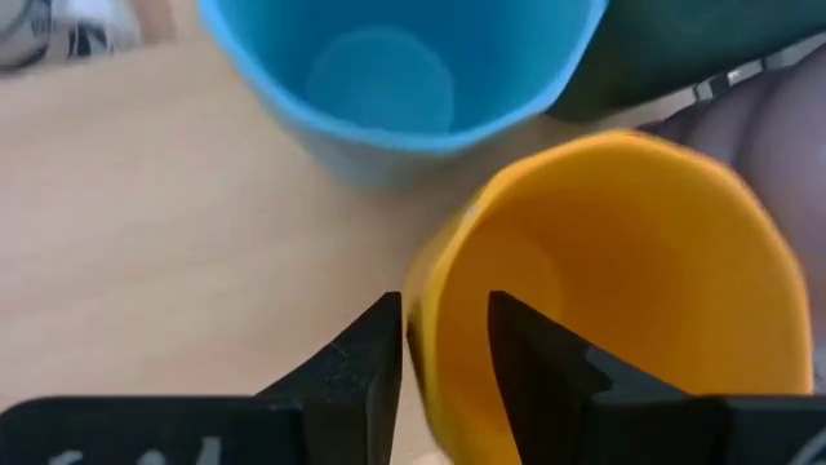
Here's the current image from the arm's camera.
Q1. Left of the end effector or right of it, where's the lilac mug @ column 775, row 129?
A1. Right, I think.

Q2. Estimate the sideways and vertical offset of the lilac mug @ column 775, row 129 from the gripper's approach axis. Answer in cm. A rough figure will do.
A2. You'd move 8 centimeters to the right and 4 centimeters up.

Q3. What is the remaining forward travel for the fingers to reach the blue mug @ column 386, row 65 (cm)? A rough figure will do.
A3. Roughly 10 centimeters ahead of the tips.

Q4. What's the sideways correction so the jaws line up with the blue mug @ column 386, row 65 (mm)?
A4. Just about 21 millimeters to the left.

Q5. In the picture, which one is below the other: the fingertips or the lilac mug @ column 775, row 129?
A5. In the picture, the fingertips are below the lilac mug @ column 775, row 129.

